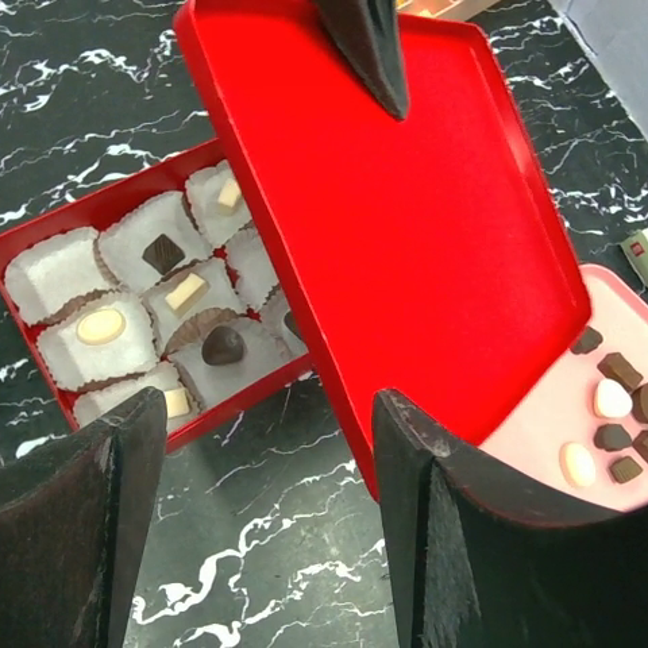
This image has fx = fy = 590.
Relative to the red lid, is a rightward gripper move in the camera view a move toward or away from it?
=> Toward
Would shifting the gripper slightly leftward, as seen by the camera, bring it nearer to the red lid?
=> No
